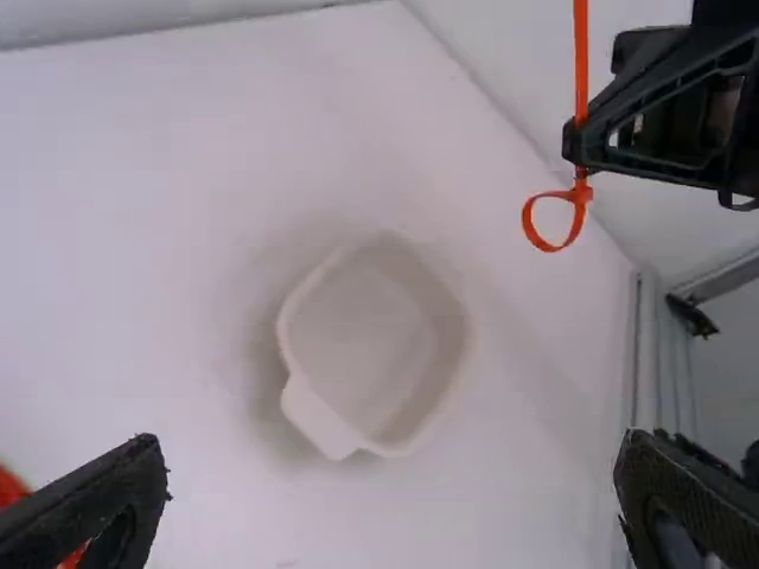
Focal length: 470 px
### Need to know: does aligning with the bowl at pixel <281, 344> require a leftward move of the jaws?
Yep

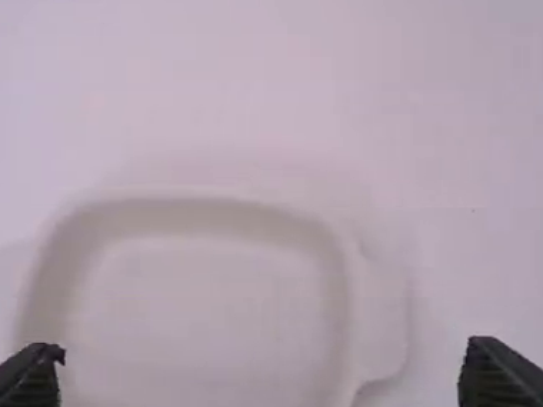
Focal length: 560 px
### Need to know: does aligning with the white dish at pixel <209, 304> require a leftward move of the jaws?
Yep

